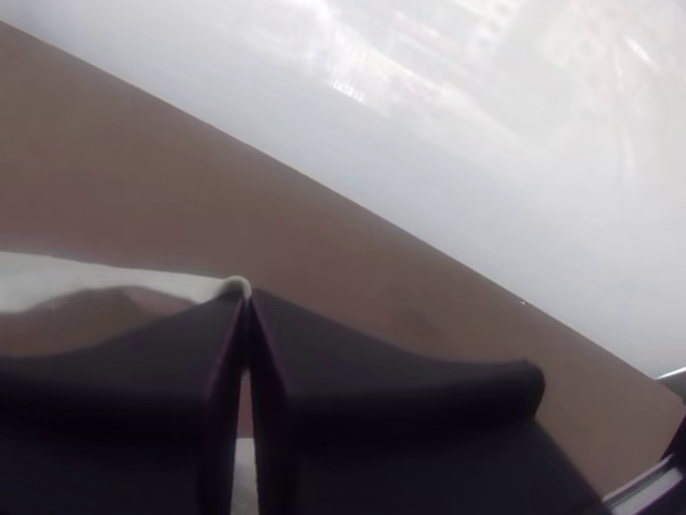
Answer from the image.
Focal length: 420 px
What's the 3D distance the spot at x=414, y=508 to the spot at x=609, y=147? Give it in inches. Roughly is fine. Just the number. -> 16
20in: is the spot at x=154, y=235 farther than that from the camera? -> no
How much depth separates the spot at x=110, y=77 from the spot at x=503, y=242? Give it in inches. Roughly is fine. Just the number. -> 12
